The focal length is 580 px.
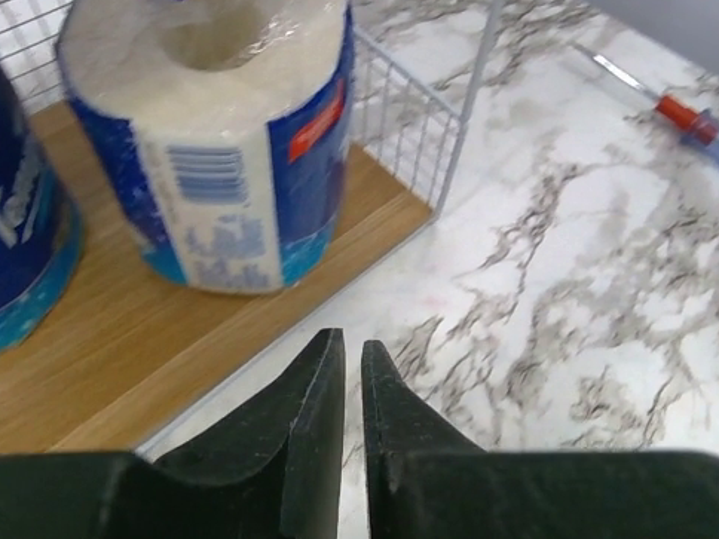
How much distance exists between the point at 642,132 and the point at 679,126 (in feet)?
0.073

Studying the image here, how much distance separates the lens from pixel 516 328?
0.297m

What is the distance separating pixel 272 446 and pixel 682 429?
0.265 meters

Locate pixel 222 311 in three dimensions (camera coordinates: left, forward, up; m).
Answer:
(0.065, 0.274, -0.020)

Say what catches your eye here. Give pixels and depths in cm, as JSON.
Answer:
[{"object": "bottom board", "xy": [115, 349], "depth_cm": 26.0}]

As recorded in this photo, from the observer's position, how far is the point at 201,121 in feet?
0.606

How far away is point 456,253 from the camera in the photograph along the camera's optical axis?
31.7cm

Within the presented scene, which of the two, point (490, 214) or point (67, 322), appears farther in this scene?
point (490, 214)

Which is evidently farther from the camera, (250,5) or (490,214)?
(490,214)

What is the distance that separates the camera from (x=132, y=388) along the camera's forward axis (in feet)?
0.827

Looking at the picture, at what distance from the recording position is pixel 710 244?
1.102ft

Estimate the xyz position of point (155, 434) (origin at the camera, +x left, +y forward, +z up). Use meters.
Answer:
(0.088, 0.250, -0.071)

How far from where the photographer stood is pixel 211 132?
183 mm

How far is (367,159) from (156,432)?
17.9 centimetres

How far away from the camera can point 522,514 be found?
0.031 meters

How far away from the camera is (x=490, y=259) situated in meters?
0.318

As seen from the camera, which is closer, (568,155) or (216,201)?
(216,201)

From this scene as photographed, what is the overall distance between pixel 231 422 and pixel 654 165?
0.354 metres
